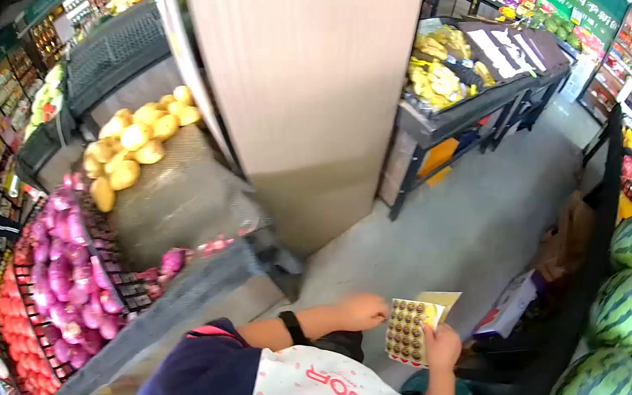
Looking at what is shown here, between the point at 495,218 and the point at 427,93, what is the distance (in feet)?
5.309

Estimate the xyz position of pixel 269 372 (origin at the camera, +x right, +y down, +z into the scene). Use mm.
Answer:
(-43, 146, 185)

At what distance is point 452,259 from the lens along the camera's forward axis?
1.370 m

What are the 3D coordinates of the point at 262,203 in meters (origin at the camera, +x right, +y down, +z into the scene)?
(-0.146, 0.015, 0.704)

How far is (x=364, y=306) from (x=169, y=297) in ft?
1.385

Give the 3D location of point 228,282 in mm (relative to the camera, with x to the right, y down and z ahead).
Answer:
(-205, 188, 558)

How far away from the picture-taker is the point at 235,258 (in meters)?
0.567

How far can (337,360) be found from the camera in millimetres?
259

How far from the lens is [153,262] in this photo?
551mm

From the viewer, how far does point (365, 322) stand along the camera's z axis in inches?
15.58

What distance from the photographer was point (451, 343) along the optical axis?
37.1 centimetres

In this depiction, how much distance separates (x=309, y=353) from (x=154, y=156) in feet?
2.005

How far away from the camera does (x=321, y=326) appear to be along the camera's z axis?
1.226 ft

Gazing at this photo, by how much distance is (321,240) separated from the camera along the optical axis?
1285 millimetres

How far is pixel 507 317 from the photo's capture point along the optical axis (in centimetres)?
92.6

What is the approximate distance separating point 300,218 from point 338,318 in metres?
0.601
